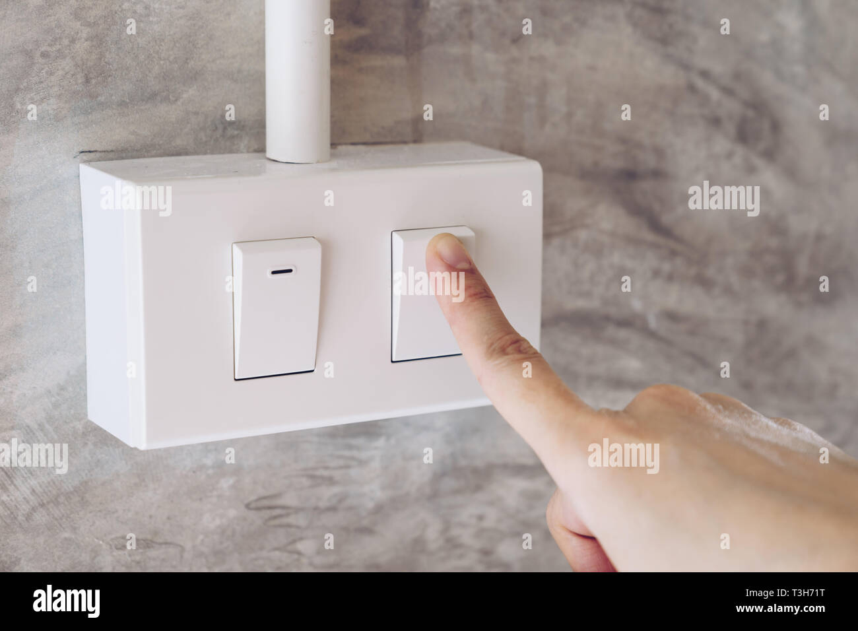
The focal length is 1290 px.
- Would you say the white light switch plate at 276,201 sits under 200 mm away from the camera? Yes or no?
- No.
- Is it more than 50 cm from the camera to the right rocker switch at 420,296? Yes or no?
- No.
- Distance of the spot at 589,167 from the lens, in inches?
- 16.0 in.
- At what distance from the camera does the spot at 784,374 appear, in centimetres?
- 45.2 cm.
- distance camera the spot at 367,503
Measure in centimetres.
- 40.2 cm.
